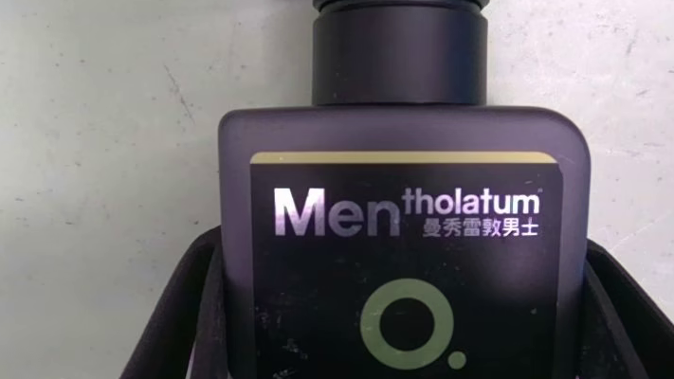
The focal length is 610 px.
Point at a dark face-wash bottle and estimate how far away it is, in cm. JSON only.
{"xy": [405, 189], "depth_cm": 10.4}
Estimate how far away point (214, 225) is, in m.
0.14
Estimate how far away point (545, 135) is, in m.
0.10
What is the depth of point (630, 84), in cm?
13.2
